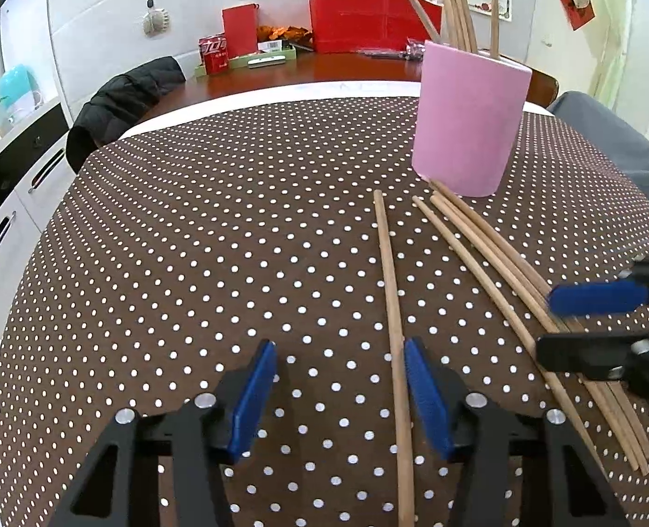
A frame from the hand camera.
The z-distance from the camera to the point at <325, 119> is 293 millimetres.
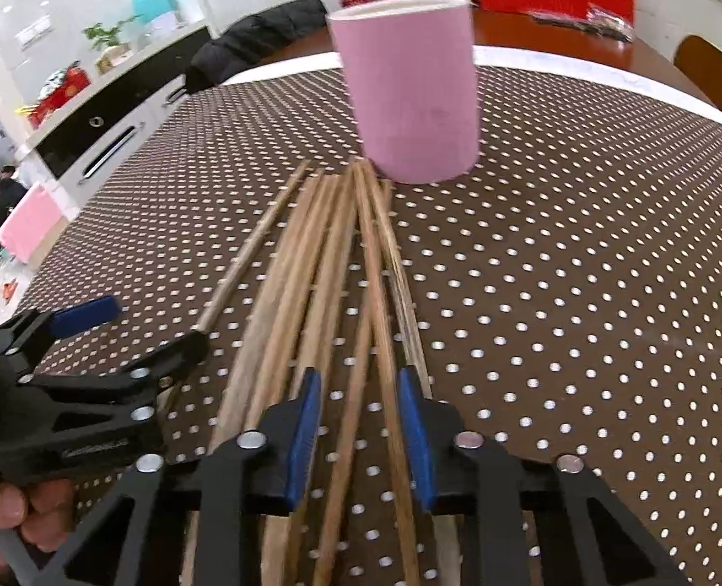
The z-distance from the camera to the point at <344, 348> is 149 millimetres.
